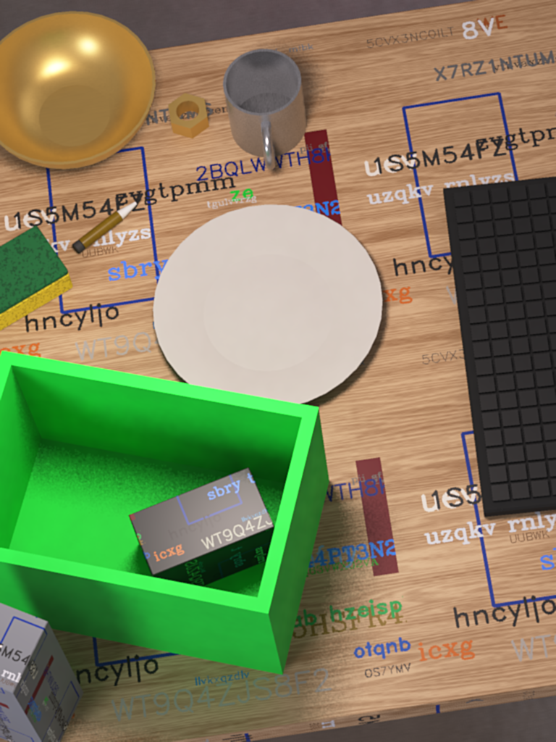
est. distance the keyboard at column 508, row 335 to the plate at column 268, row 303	0.24m
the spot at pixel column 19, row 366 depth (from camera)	2.11m
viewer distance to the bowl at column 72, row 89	2.43m
